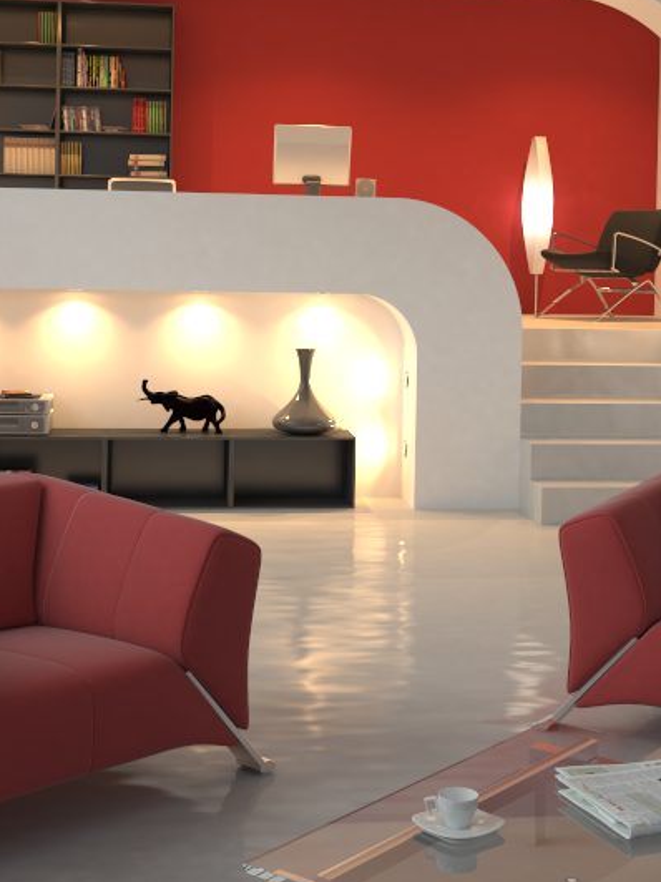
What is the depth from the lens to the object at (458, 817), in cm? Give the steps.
Edges: (412, 820), (503, 820)
Real span parallel to the image plane ≈ 17.5 cm
Span in the image = 503 − 412 = 91 px
Focal length ≈ 1470 px
Distance = focal length × real span ÷ span in the image = 1470 × 17.5 ÷ 91 = 282.7 cm
